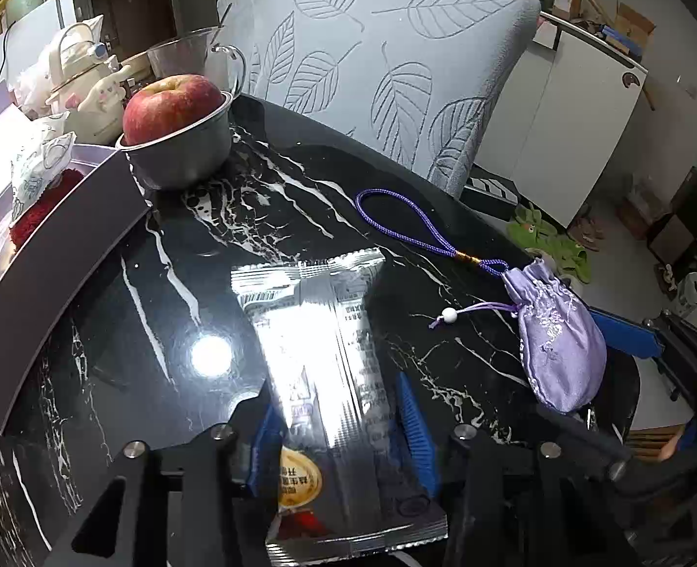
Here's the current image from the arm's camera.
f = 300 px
**Okay, pixel (447, 68) versus pixel (516, 294): which one's closer to the camera?
A) pixel (516, 294) B) pixel (447, 68)**
A) pixel (516, 294)

**Who's farther from the camera here, pixel (275, 160) or pixel (483, 388)?
A) pixel (483, 388) B) pixel (275, 160)**
B) pixel (275, 160)

**What's the distance to pixel (467, 419) from the camera position?
A) 4.6cm B) 11.8cm C) 7.3cm**
B) 11.8cm

**Is it pixel (288, 285) or pixel (451, 269) that's closer to the camera?
A) pixel (451, 269) B) pixel (288, 285)**
B) pixel (288, 285)

**How far would I have to move to get from pixel (288, 285) to pixel (516, 294) in a straight line?
A) 3.2cm B) 7.2cm C) 4.8cm D) 10.6cm**
D) 10.6cm

**Measure how far pixel (483, 388) and pixel (451, 269) are from each other.
A) 1.8cm B) 7.0cm C) 3.6cm D) 0.9cm**
B) 7.0cm

